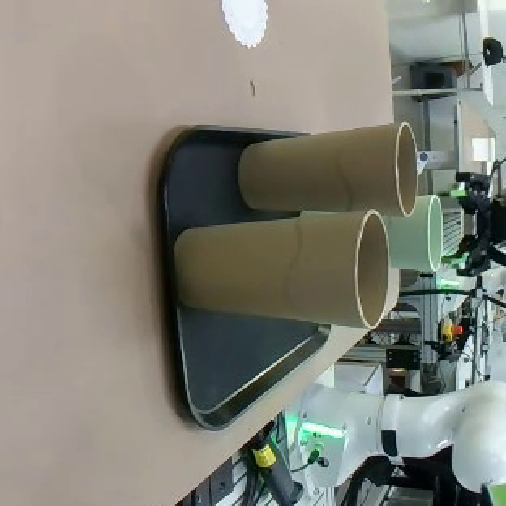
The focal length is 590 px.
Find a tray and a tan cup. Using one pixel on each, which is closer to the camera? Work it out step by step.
Tray: at (231, 355), depth ≈ 54.4 cm
Tan cup: at (357, 169), depth ≈ 48.3 cm
Comparison: 48.3 < 54.4
Closer to the camera: tan cup
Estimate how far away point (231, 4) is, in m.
0.519
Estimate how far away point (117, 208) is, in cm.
38.6
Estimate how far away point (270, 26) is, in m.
0.603
